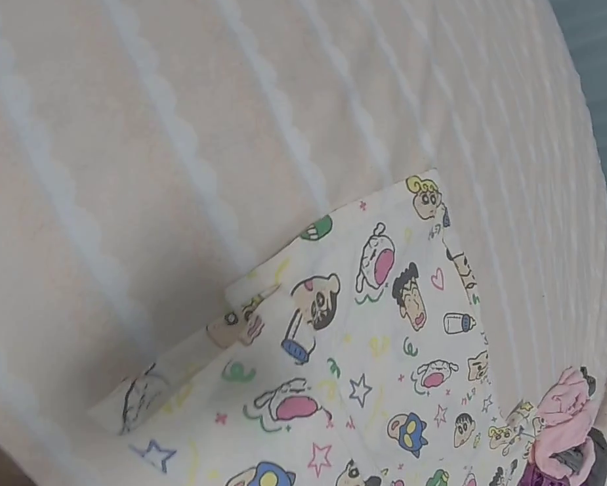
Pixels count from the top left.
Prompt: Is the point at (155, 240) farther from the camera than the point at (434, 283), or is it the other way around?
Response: point at (434, 283)

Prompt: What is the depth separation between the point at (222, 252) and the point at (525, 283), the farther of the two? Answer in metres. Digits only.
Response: 0.255

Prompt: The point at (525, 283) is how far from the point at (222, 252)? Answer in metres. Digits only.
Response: 0.464

